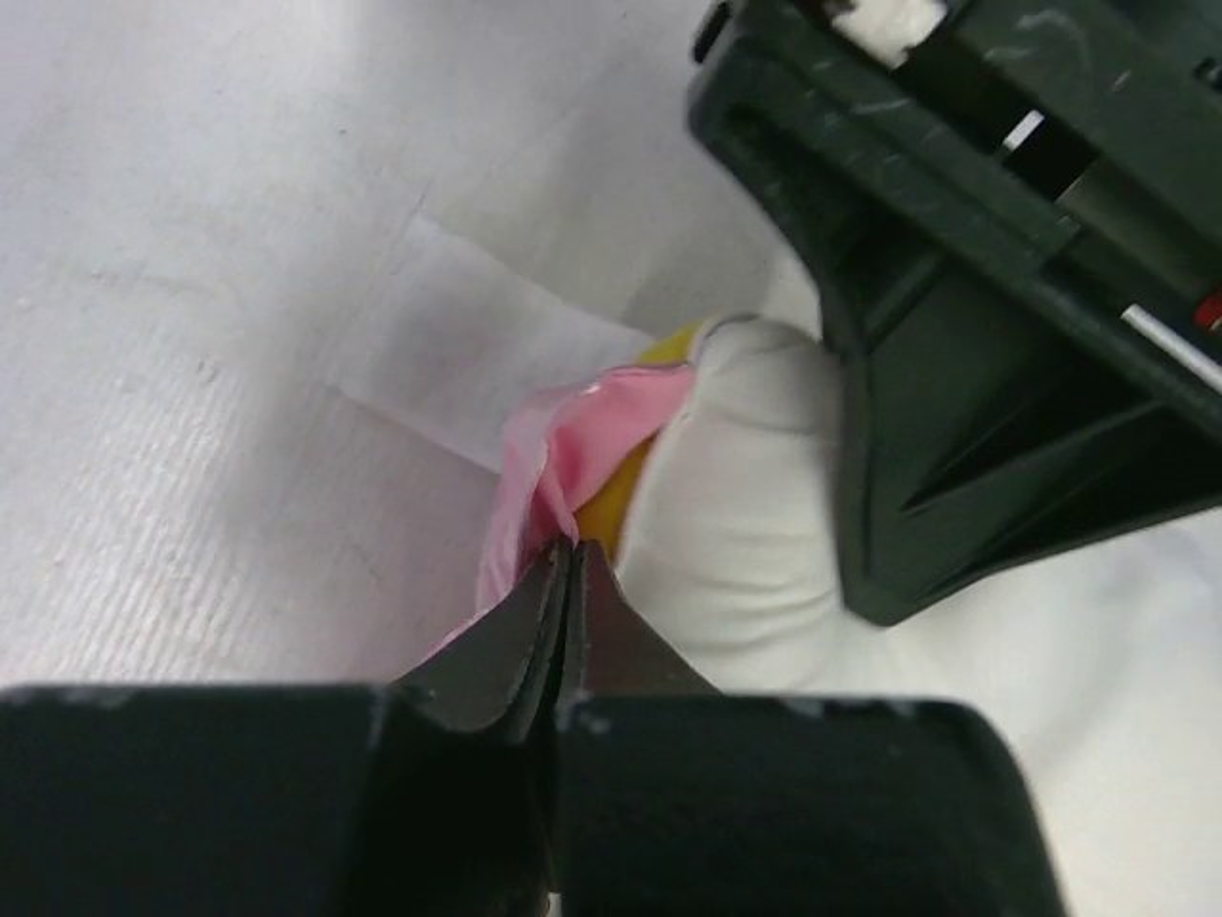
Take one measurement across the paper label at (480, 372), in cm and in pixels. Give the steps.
Actual size ~ 5.1 cm
Opposite edges: (442, 445), (528, 281)
Apparent size = sqrt((528 - 442)**2 + (445 - 281)**2) = 185 px
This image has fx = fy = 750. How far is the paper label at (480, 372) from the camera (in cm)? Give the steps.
Depth = focal length * actual size / apparent size = 750 * 5.1 / 185 = 20.7 cm
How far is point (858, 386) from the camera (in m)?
0.127
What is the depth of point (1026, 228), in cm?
9.4
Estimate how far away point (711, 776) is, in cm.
3.1
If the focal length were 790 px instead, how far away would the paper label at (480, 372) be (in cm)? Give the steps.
Depth = focal length * actual size / apparent size = 790 * 5.1 / 185 = 21.8 cm
